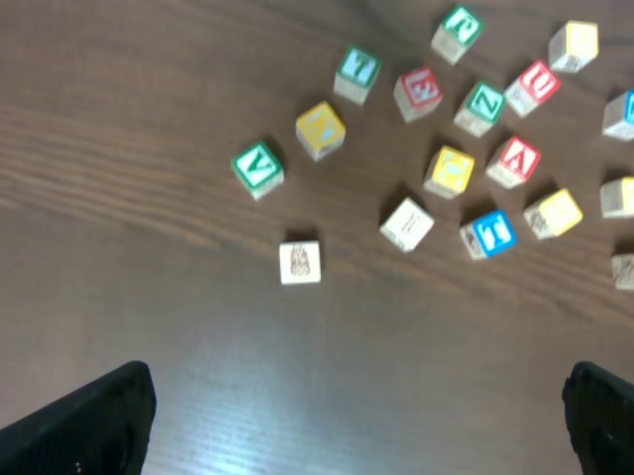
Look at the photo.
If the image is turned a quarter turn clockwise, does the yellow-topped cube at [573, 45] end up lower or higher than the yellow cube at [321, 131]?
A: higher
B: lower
B
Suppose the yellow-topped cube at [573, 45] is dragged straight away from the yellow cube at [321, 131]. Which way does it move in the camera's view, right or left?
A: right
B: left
A
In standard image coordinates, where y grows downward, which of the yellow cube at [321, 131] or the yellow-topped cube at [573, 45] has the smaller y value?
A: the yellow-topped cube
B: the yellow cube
A
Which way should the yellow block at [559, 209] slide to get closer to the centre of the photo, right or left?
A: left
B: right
A
